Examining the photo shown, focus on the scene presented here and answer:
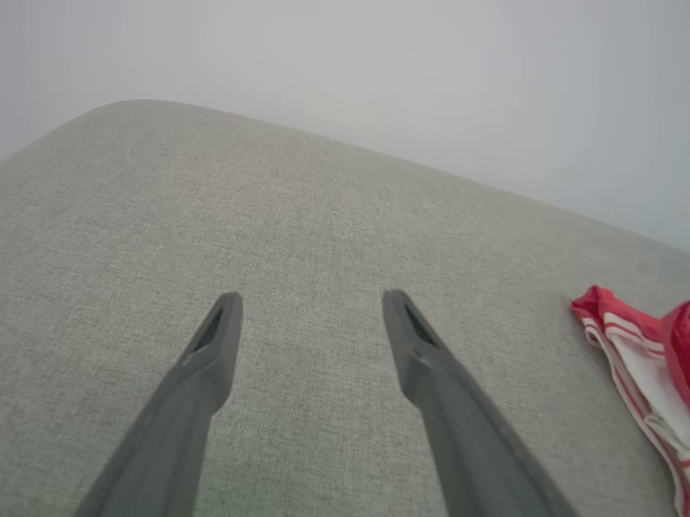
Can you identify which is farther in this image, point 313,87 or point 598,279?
point 313,87

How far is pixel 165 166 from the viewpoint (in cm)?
28.8

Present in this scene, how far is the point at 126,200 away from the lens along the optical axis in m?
0.24

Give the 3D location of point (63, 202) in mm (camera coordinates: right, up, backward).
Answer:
(-201, 40, -230)

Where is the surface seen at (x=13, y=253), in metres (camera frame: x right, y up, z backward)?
(-0.200, 0.003, -0.190)

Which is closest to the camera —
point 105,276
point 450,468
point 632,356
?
point 450,468

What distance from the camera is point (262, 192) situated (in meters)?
0.29

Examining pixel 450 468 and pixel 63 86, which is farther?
pixel 63 86

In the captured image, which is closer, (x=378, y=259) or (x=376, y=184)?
(x=378, y=259)

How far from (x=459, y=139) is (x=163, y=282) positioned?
52.5 centimetres

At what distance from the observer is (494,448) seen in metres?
0.06

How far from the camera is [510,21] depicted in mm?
465

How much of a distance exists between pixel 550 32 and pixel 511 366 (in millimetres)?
479

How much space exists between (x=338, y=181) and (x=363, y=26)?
28.8 centimetres

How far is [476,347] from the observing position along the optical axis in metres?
0.23

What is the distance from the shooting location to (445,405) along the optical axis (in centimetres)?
7.0

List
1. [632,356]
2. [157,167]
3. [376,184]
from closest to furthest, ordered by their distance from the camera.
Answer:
1. [632,356]
2. [157,167]
3. [376,184]

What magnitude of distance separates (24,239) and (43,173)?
8.4cm

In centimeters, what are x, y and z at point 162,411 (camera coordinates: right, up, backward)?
(-3.4, -2.8, -6.3)

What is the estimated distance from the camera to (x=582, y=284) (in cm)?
30.5

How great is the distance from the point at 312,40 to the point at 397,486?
0.53 m

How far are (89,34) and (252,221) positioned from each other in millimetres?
495

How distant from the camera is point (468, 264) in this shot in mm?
281
